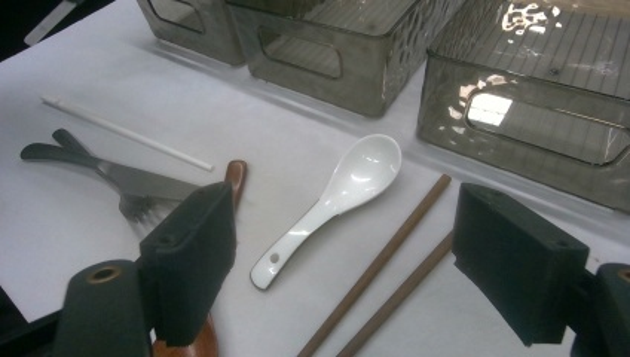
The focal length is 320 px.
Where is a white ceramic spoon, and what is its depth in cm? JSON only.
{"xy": [369, 167], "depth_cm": 24.8}
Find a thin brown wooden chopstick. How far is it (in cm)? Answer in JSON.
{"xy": [397, 241], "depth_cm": 20.9}
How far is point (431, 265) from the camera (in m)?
0.197
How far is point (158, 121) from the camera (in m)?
0.311
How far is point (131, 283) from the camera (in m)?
0.059
